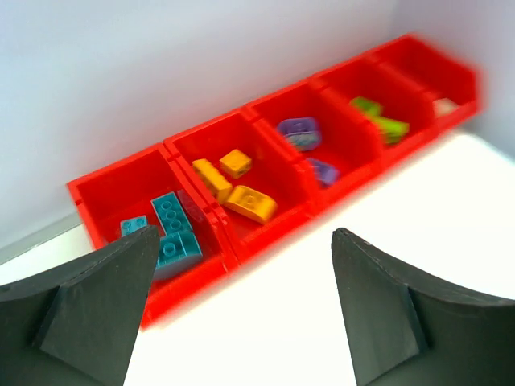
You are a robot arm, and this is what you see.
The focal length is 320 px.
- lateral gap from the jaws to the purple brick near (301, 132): Right 7.2 cm
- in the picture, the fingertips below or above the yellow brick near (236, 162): Below
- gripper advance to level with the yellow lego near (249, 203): 17.2 cm
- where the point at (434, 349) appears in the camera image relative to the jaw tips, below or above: Below
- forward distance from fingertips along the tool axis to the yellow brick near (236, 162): 23.5 cm
